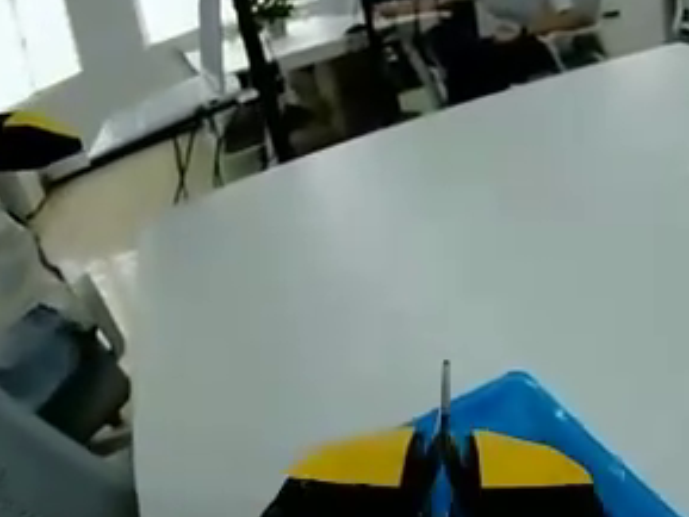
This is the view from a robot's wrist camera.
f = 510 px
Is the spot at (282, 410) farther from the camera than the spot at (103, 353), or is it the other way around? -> the spot at (103, 353)
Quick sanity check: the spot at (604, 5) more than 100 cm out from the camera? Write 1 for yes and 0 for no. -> 1
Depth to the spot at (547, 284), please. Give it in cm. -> approx. 37.1 cm
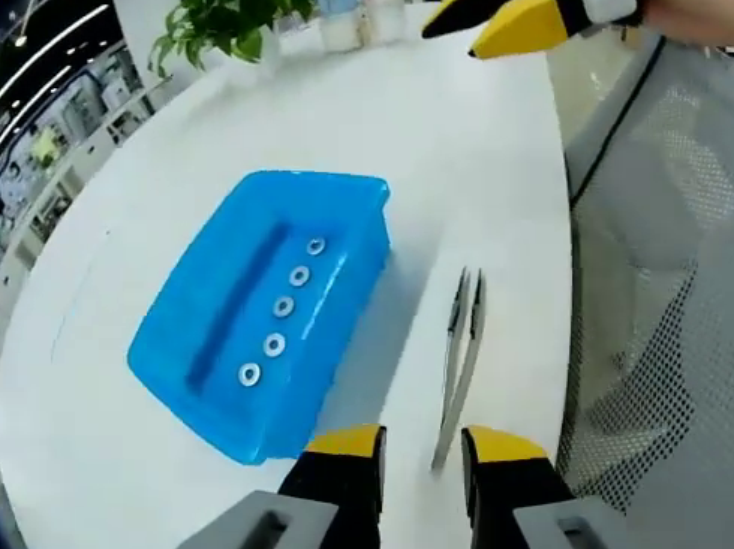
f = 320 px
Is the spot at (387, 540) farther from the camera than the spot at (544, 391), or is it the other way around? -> the spot at (544, 391)
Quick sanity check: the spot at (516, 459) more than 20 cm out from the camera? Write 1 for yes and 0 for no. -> 0
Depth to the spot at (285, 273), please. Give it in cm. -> approx. 22.6 cm
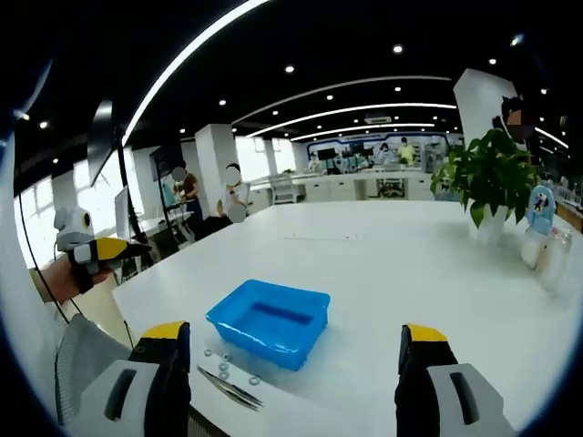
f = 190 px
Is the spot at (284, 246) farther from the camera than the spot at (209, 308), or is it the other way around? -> the spot at (284, 246)
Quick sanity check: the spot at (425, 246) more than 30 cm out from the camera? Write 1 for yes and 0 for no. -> 1
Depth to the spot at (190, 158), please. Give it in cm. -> approx. 401.1 cm
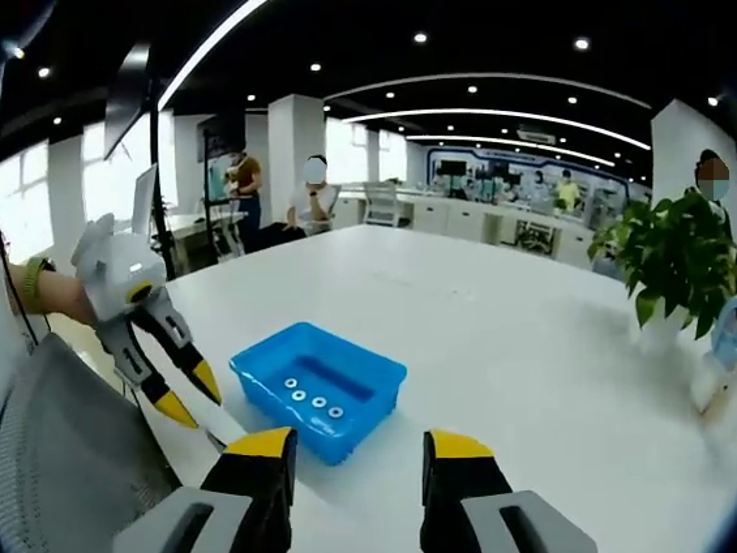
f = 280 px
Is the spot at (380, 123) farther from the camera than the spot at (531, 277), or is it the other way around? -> the spot at (380, 123)
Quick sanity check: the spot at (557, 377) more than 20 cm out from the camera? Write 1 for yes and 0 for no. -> 1
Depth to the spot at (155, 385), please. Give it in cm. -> approx. 18.0 cm
